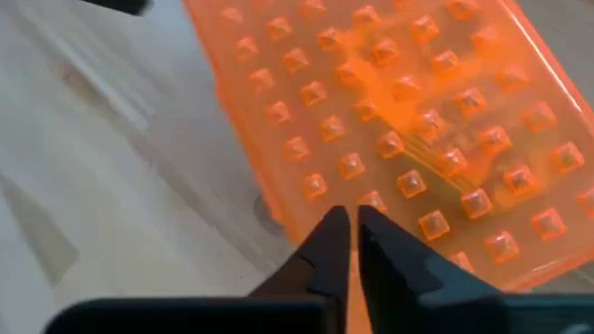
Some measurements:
Question: For this image, determine the depth of the point at (x=50, y=11). Use m.
Answer: About 0.292 meters.

Question: Tell me the distance from the viewpoint to the point at (x=525, y=97). Use m.
Answer: About 0.112 meters.

Question: Say the depth of the point at (x=46, y=301). Use m.
Answer: About 0.274 meters.

Question: Which of the point at (x=389, y=270) and the point at (x=25, y=306) is at the front, depth-wise?
Answer: The point at (x=389, y=270).

Question: What distance separates the point at (x=25, y=306) from the point at (x=525, y=97) in m?
Answer: About 0.342 meters.

